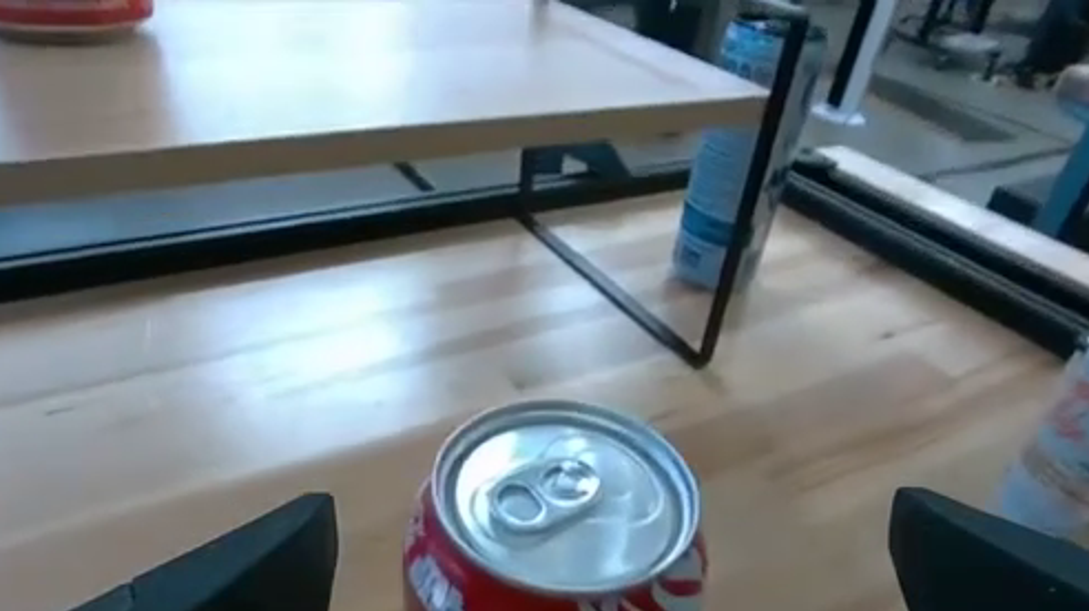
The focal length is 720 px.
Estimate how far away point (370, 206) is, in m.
0.484
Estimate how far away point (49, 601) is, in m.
0.250
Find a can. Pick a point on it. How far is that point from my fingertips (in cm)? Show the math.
Where the fingertips would meet: at (613, 529), depth ≈ 11.0 cm
Can: at (554, 552), depth ≈ 13.4 cm
Forward = object depth - fingertip depth = 13.4 - 11.0 = 2.4 cm
Right of the fingertips ≈ -0.9 cm
Down from the fingertips ≈ 0.8 cm
Distance = sqrt(forward^2 + right^2 + down^2) = sqrt(2.4^2 + (-0.9)^2 + 0.8^2) = 2.7 cm
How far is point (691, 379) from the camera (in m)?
0.395
